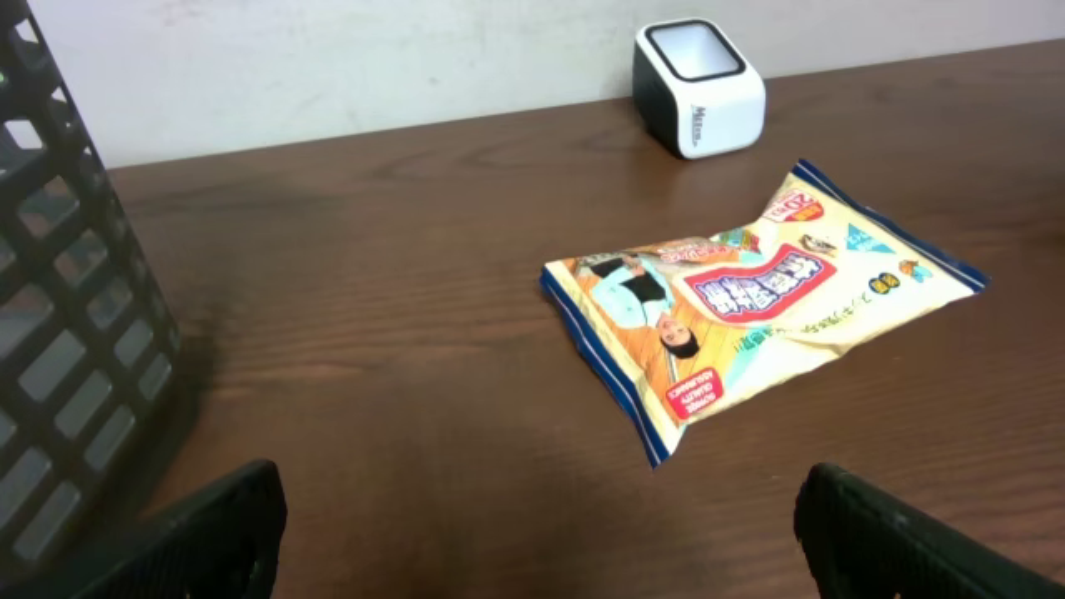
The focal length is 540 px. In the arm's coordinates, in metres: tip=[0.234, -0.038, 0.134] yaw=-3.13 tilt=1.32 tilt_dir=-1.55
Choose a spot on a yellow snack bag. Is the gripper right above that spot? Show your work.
Yellow snack bag: pixel (704, 316)
Spot straight below the gripper: below the image
Gap right in the image ≈ 0.088 m
Gap up in the image ≈ 0.169 m
Image right, in the arm's axes = (cos(yaw), sin(yaw)) = (cos(-3.13), sin(-3.13)) = (-1.000, -0.012)
Image up, in the arm's axes = (-sin(yaw), cos(yaw)) = (0.012, -1.000)
Move = gap right × image right + gap up × image up = 0.088 × (-1.000, -0.012) + 0.169 × (0.012, -1.000) = (-0.086, -0.170) m
Target = tip + move = (0.234, -0.038) + (-0.086, -0.170) = (0.148, -0.208) m
Length of the move = √((-0.086)² + (-0.170)²) = 0.191 m
Lined up (within 0.02 m)? 0.191 ≥ 0.02, so no
